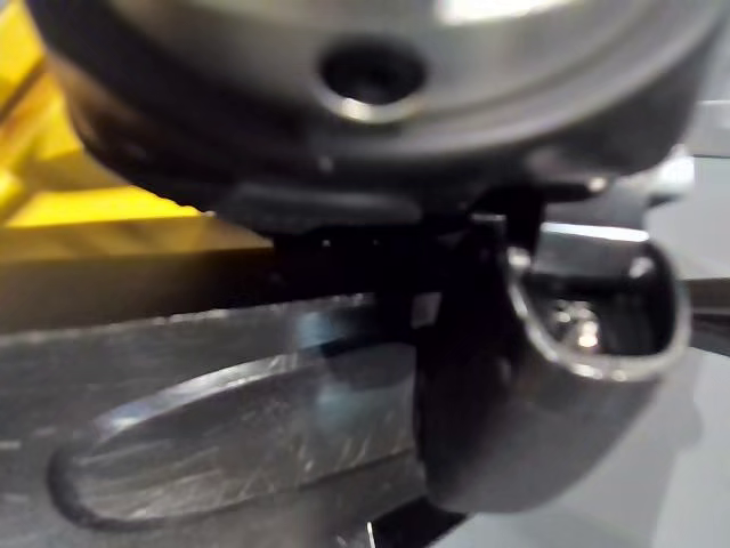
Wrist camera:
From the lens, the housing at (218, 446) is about 65 mm away.
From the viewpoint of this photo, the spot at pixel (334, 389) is 76 mm away.
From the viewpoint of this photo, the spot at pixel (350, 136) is 41 mm away.
